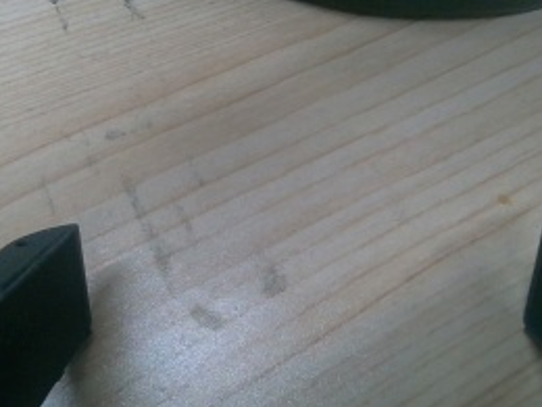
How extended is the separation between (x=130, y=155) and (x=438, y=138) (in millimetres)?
75

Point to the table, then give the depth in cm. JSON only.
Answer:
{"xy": [317, 174], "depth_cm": 10.7}

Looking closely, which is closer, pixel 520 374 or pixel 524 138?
pixel 520 374

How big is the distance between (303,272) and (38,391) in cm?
5.5

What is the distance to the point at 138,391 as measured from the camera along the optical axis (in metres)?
0.087

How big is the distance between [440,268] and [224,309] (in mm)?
49

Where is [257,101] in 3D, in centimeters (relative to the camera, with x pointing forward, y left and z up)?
(11.3, 0.3, 2.5)

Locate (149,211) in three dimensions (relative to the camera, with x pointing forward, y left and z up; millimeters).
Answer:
(101, 27, -2)

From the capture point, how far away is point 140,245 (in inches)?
3.85

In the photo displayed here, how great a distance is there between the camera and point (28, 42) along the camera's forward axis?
0.114 m

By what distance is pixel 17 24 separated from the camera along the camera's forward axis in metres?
0.117

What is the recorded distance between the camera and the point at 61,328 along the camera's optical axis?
0.230 ft

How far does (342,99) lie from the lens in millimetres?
115

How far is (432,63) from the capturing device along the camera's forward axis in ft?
0.398

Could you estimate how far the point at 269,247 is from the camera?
100 mm

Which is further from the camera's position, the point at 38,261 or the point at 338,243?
the point at 338,243

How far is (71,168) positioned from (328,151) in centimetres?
6.0

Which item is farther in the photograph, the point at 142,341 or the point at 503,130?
the point at 503,130
